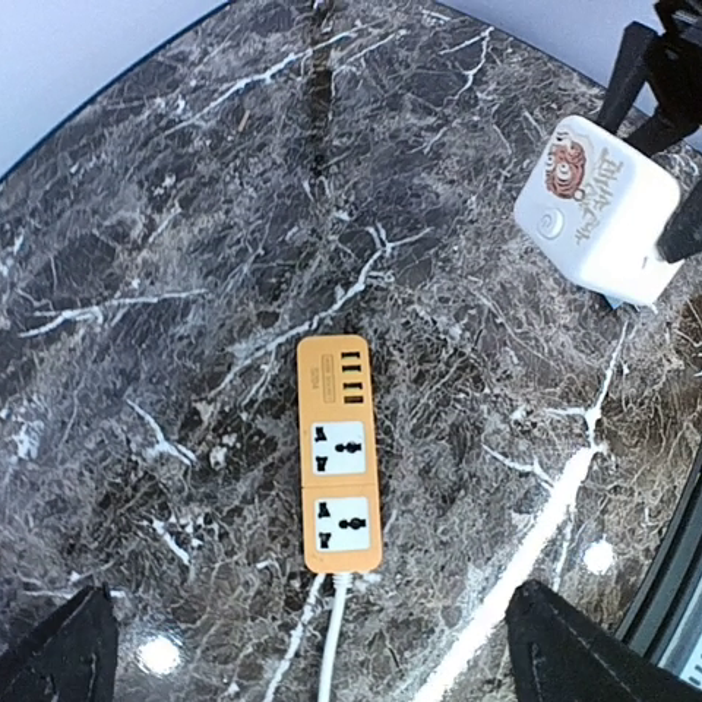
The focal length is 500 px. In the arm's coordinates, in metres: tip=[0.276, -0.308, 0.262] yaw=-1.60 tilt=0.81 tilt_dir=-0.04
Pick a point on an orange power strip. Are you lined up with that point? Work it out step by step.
Orange power strip: at (342, 537)
Spot straight below the gripper: (315, 573)
Offset right in the image ≈ 0.018 m
Offset up in the image ≈ 0.023 m
Image right, in the arm's axes = (cos(yaw), sin(yaw)) = (cos(-1.60), sin(-1.60)) = (-0.029, -1.000)
Image up, in the arm's axes = (-sin(yaw), cos(yaw)) = (1.000, -0.029)
Move = offset right × image right + offset up × image up = 0.018 × (-0.029, -1.000) + 0.023 × (1.000, -0.029) = (0.022, -0.019) m
New position = tip + move = (0.276, -0.308) + (0.022, -0.019) = (0.298, -0.327) m
Distance to move = √(0.022² + (-0.019)²) = 0.029 m
Lined up (within 0.02 m)? 0.029 ≥ 0.02, so no
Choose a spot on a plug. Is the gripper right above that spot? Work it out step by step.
Plug: at (597, 204)
Spot straight below the gripper: (315, 573)
Offset right in the image ≈ 0.105 m
Offset up in the image ≈ 0.124 m
Image right, in the arm's axes = (cos(yaw), sin(yaw)) = (cos(-1.60), sin(-1.60)) = (-0.029, -1.000)
Image up, in the arm's axes = (-sin(yaw), cos(yaw)) = (1.000, -0.029)
Move = offset right × image right + offset up × image up = 0.105 × (-0.029, -1.000) + 0.124 × (1.000, -0.029) = (0.121, -0.109) m
New position = tip + move = (0.276, -0.308) + (0.121, -0.109) = (0.397, -0.417) m
Distance to move = √(0.121² + (-0.109)²) = 0.163 m
Lined up (within 0.02 m)? 0.163 ≥ 0.02, so no
